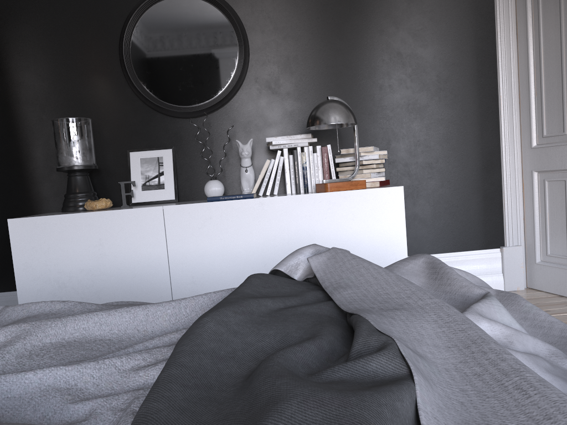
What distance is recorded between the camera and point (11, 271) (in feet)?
11.8

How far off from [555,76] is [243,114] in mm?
2173

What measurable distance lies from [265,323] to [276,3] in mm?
3135

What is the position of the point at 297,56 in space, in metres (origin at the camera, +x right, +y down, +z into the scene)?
(0.10, -1.20, 3.56)

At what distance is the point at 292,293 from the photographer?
4.10 ft

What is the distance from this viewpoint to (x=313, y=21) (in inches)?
140

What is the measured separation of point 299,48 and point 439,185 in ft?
4.75

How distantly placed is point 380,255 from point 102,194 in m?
2.04

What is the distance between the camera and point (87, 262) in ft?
9.75

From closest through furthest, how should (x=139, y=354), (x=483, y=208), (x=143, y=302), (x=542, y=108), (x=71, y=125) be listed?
(x=139, y=354), (x=143, y=302), (x=71, y=125), (x=542, y=108), (x=483, y=208)

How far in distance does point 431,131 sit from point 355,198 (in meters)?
1.06

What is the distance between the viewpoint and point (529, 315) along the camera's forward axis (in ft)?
3.66

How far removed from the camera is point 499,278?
12.2ft

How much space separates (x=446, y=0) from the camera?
3574mm

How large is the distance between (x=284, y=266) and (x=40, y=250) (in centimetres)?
206

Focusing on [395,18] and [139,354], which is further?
[395,18]

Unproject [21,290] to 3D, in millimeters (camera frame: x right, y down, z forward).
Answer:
(-1583, 415, 2970)

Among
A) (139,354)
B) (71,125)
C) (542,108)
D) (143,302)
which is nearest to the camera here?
(139,354)

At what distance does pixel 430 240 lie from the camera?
372 centimetres

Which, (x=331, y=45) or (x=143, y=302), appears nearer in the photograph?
(x=143, y=302)

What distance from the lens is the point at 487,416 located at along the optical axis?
59cm

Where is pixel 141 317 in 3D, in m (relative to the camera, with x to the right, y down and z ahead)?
(-0.32, 0.22, 1.11)

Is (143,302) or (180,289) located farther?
(180,289)
